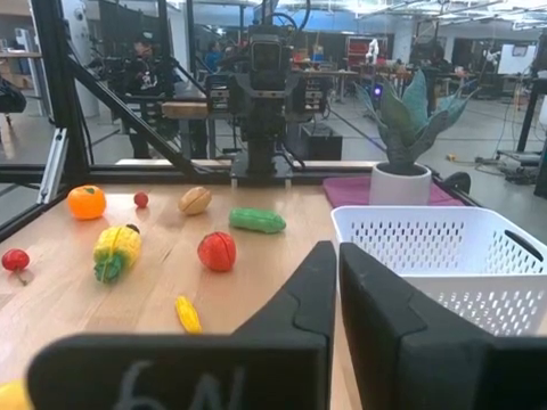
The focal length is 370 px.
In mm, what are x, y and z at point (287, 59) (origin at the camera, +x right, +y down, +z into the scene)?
(23, -227, 575)

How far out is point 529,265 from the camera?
344mm

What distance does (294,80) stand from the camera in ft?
1.86

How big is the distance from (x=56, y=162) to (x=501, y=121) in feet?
16.75

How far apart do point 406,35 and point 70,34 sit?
13.865ft

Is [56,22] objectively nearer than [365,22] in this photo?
Yes

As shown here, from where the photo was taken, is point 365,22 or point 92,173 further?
point 365,22

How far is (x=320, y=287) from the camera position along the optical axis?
7.4 cm

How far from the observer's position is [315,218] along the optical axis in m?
0.61

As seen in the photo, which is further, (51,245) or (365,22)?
(365,22)

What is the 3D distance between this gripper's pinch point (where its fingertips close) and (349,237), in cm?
33.4

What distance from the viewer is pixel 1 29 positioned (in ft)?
13.44

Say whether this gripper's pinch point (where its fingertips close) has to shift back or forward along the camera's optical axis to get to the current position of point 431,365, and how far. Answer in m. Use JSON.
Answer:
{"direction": "back", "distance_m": 0.057}

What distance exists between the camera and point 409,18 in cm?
404.3

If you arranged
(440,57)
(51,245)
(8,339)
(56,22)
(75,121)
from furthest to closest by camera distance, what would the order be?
(440,57)
(75,121)
(56,22)
(51,245)
(8,339)

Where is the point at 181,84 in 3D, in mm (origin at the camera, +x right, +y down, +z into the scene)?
(-566, -749, 2345)

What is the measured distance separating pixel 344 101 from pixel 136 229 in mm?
4608

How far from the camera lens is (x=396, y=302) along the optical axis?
0.07 metres

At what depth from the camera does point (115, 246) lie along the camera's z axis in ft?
1.45

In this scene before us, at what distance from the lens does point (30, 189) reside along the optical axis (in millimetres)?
748

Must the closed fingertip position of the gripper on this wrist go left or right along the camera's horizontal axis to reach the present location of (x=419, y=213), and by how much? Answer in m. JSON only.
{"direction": "right", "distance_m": 0.157}

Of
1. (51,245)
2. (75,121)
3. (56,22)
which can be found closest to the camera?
(51,245)

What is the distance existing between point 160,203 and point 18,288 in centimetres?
27.2

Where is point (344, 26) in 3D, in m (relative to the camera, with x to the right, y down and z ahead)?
(0.830, -2.070, 4.215)

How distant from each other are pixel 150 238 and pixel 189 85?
2009mm

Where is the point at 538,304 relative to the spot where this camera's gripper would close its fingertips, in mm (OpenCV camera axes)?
(210, 68, 193)

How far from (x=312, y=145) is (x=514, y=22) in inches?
122.44
